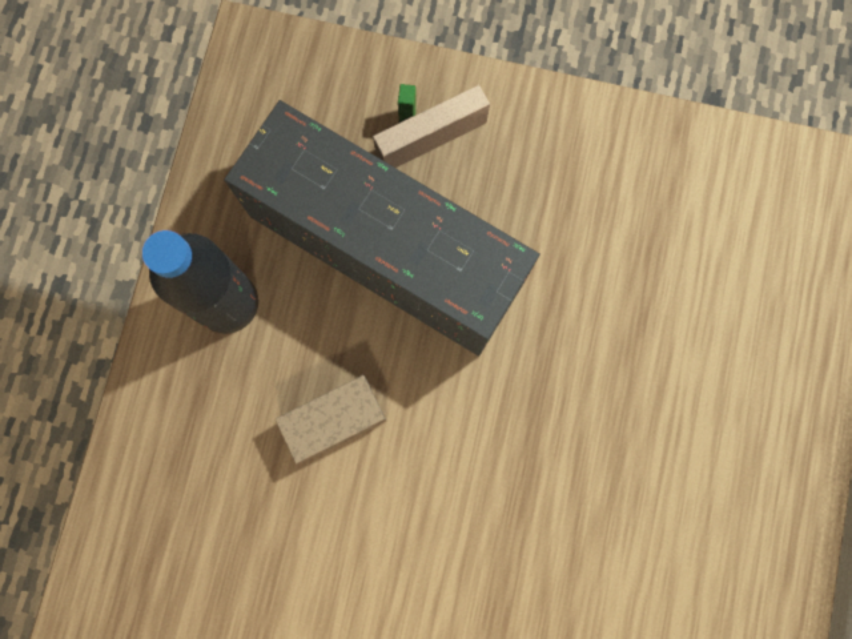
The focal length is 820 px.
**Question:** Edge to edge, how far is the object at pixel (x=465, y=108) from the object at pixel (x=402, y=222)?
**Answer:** around 0.8 in

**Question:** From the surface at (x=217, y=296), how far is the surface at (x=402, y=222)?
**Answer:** around 6.0 in

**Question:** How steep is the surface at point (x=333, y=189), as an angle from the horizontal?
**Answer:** around 0 degrees

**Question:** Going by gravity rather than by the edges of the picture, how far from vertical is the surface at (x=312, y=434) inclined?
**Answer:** around 90 degrees

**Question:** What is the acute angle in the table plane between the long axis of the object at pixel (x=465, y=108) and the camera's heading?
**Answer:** around 62 degrees

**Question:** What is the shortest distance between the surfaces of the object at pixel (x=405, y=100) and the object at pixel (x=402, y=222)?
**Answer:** around 2.6 in

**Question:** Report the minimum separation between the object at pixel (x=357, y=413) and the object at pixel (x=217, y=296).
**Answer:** around 3.5 in

